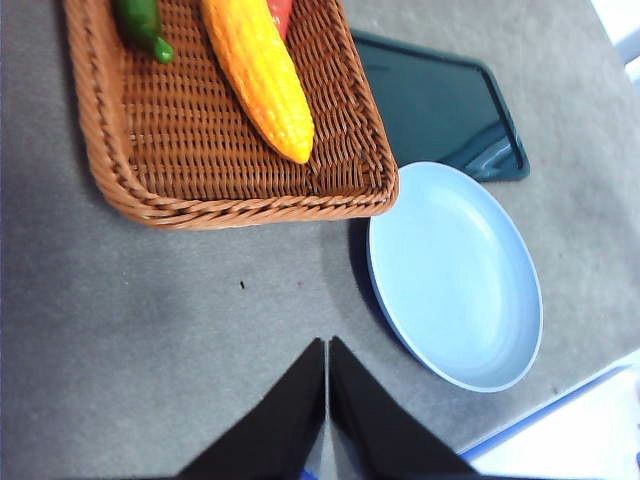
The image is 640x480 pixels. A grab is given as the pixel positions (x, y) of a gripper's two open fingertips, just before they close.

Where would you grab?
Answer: [[495, 358], [511, 395]]

